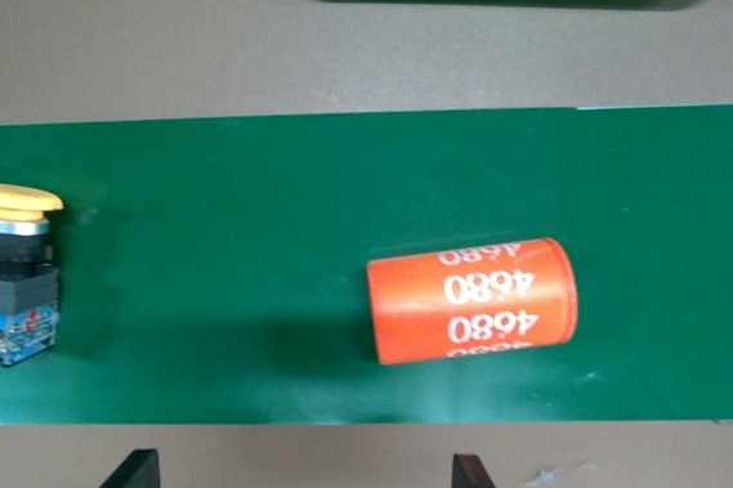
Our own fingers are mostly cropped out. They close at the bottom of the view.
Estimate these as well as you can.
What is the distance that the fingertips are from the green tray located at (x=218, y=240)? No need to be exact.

Roughly 12 cm.

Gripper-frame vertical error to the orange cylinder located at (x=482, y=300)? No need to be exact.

The up/down offset of the orange cylinder located at (x=482, y=300) from the tool axis, in the gripper's frame, is 5 cm up.

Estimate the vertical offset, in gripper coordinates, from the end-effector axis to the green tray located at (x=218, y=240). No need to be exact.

For the arm to point straight at the green tray located at (x=218, y=240), its up/down shift in the tool frame is 7 cm up.

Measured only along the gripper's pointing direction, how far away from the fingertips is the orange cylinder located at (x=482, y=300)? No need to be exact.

5 cm more.

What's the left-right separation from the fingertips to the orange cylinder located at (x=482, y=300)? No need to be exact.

7 cm to the right to line up with the orange cylinder located at (x=482, y=300).

